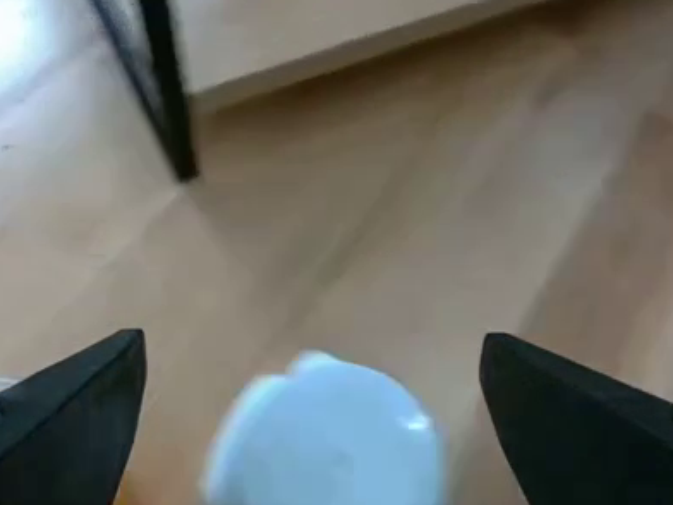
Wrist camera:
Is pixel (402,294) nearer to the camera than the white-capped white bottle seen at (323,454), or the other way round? The white-capped white bottle seen at (323,454).
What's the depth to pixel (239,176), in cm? 23 cm.
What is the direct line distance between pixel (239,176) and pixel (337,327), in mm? 76 mm.
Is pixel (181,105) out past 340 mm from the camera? No.
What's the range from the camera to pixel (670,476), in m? 0.07 m.
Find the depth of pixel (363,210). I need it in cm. 23 cm.
